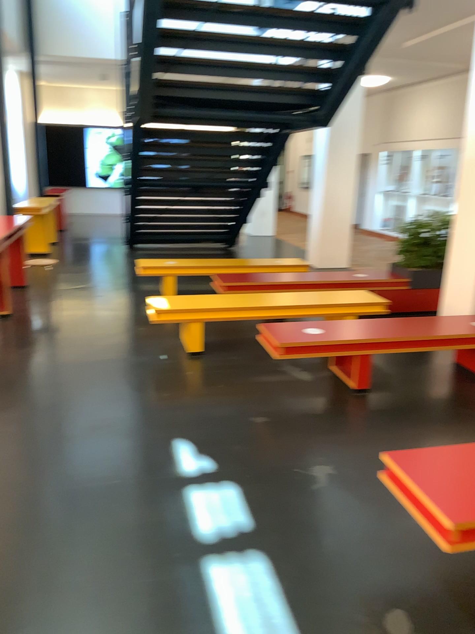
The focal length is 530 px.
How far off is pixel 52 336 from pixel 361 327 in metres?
2.83

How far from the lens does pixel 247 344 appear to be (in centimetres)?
497

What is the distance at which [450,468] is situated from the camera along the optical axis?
2.14 metres

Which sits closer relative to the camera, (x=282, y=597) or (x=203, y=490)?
(x=282, y=597)

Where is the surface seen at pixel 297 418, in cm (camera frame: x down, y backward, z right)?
(74, -357, 41)

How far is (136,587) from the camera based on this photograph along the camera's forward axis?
2094 millimetres

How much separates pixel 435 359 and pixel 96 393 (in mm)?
2917

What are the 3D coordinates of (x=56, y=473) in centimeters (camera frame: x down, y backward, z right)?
(88, -284, -97)

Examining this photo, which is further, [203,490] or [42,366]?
[42,366]

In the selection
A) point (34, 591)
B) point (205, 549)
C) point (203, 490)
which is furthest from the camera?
point (203, 490)

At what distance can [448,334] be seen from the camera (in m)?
4.11

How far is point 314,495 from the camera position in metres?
2.72

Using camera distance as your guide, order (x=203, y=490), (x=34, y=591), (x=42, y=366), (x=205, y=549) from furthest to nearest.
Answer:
(x=42, y=366) → (x=203, y=490) → (x=205, y=549) → (x=34, y=591)

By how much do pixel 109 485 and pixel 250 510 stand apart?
29.5 inches

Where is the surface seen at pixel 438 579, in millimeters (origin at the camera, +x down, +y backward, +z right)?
(1111, -2172, 831)

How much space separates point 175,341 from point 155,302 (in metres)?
0.43

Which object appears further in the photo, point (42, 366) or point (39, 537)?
point (42, 366)

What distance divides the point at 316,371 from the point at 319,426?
0.99 metres

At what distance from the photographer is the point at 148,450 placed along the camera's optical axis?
10.2ft

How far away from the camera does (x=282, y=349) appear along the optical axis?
3.80 meters

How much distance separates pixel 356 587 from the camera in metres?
2.13

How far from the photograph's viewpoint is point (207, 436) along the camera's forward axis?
10.8ft

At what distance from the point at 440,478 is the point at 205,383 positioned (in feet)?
7.37
